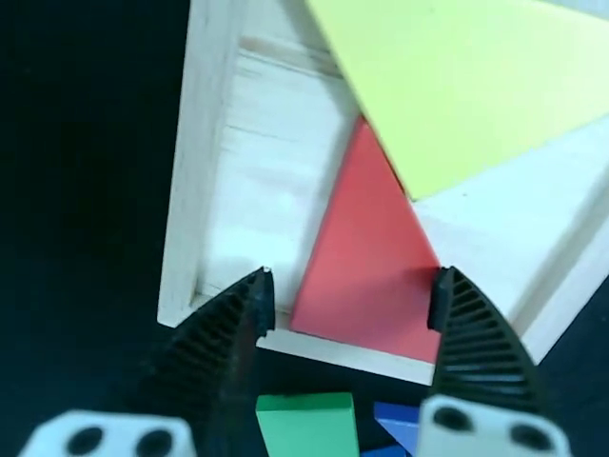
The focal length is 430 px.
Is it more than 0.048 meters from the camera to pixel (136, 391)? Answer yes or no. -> Yes
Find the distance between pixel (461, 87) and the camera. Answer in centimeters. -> 10.0 centimeters.
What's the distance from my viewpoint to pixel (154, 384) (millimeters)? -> I'd say 88 millimeters.
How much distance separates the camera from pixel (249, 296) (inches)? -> Pixel (249, 296) sits about 4.5 inches away.
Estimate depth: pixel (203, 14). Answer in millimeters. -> Close to 100 millimeters.
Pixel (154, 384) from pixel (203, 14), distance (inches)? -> Straight line: 3.2 inches.
